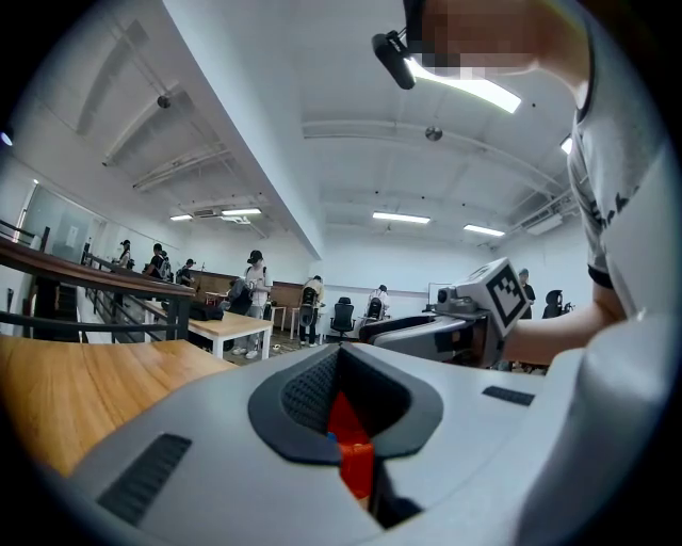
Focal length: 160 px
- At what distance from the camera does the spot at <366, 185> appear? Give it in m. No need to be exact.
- 3.04m.
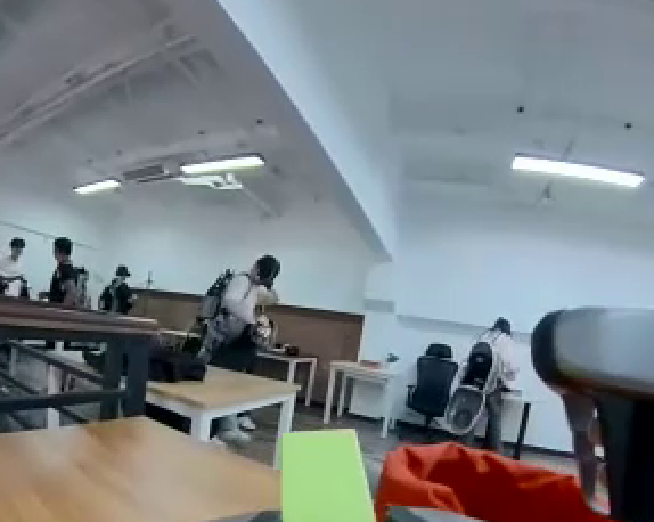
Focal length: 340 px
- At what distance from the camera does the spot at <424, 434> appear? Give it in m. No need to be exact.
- 3.56m.
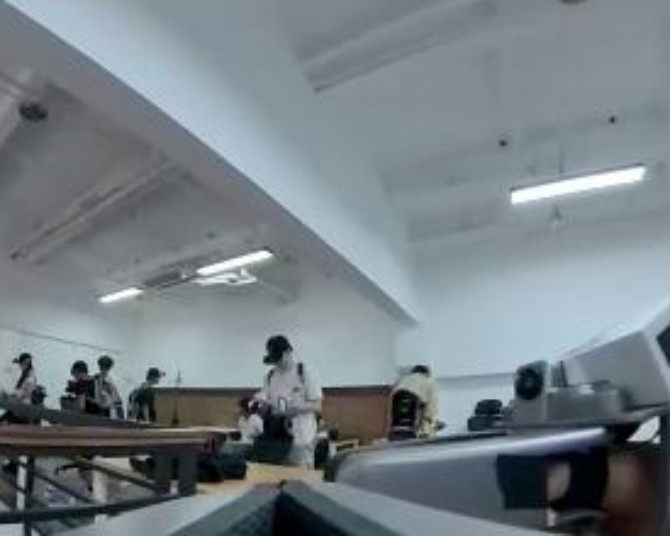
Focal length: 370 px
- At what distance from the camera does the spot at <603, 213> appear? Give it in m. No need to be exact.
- 4.03m.
